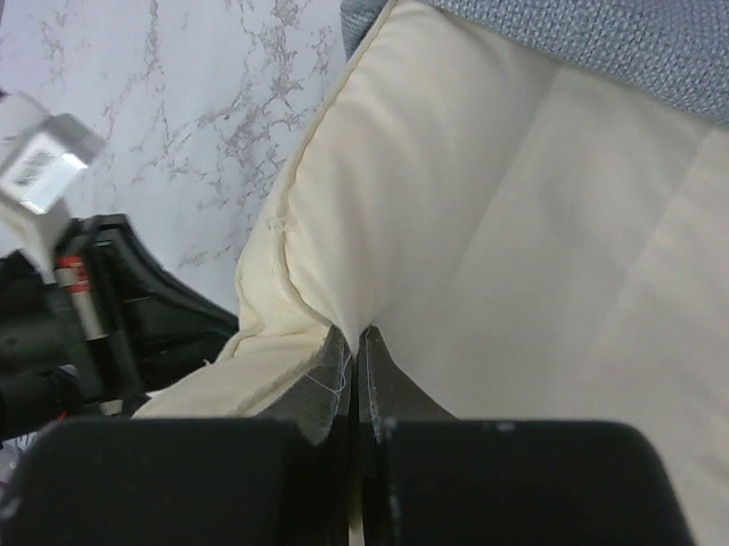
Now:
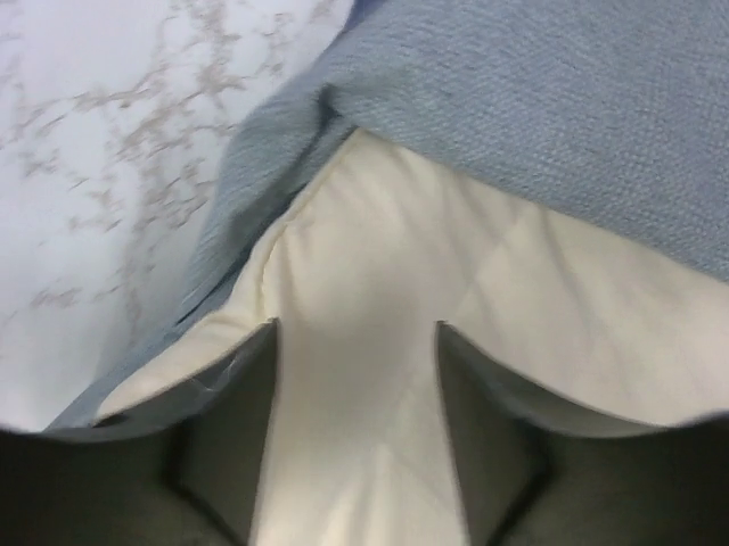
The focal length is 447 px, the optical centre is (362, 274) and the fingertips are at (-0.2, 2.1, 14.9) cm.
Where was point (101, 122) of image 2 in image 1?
[213, 132]
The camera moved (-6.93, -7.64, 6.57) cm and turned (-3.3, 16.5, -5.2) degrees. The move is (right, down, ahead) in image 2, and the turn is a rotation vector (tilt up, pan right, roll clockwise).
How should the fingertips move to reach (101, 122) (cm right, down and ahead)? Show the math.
Match in image 1: (213, 132)
Lens distortion: small
With the camera's turn undone = (213, 132) rotated by (3.3, -16.5, 5.2) degrees = (63, 57)
Disparity in y = 57 - 122 = -65 px
Pixels from centre = 57 - 274 = -217 px
Depth = (focal length * move down - pixels from centre * move ahead) / disparity = (447 * (-7.64) - (-217) * 6.57) / (-65) = (-3415.08 - (-1425.69)) / (-65) = -1989.39 / (-65) = 30.6 cm
Right of the camera: about -18.1 cm
Down from the camera: about -10.6 cm
From the fingertips = (right, down, depth) - fingertips = (-18.1, -10.6, 30.6) - (-0.2, 2.1, 14.9) = (-17.9, -12.7, 15.7) cm
If I closed now, would that point be between the fingertips? no
